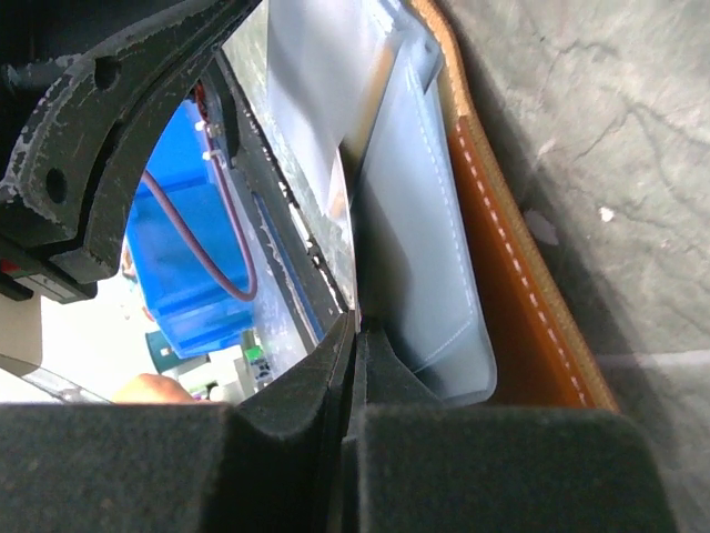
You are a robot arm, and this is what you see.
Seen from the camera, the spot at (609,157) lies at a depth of 6.8 cm.
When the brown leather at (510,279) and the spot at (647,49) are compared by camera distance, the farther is the brown leather at (510,279).
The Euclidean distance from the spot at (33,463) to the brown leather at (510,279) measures 7.6 cm.
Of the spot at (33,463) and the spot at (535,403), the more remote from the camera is the spot at (535,403).
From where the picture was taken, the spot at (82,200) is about 12.9 cm away.
